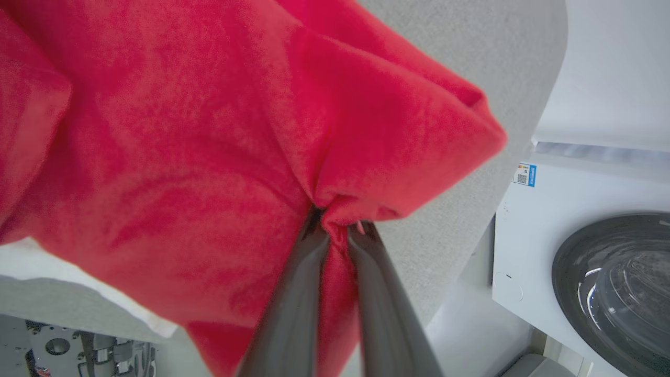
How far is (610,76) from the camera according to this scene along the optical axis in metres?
0.490

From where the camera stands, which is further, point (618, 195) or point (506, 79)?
point (618, 195)

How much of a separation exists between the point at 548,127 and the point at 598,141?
0.121 metres

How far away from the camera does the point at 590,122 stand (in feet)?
2.036

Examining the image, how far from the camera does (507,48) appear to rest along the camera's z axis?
19.3 cm

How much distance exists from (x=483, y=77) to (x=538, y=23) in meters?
0.081

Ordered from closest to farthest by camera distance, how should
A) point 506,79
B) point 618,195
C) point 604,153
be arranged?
point 506,79 < point 618,195 < point 604,153

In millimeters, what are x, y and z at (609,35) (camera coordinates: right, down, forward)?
(500, -274, 429)

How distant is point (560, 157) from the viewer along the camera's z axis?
73.4 cm

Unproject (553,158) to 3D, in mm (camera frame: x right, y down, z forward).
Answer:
(659, -83, 745)

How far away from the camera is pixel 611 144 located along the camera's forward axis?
0.634 meters

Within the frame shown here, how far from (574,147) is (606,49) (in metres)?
0.356

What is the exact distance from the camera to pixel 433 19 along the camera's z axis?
0.157 metres

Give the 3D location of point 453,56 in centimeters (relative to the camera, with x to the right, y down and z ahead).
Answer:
(8.2, -8.8, 17.2)

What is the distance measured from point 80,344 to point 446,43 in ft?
1.621

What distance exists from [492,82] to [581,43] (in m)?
0.496

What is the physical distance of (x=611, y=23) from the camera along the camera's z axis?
410 mm

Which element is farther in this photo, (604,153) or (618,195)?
(604,153)

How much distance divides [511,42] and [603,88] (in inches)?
22.28

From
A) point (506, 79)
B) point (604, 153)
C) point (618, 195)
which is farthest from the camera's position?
point (604, 153)

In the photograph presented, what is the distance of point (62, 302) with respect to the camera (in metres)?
0.128

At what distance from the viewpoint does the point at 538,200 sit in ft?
2.380
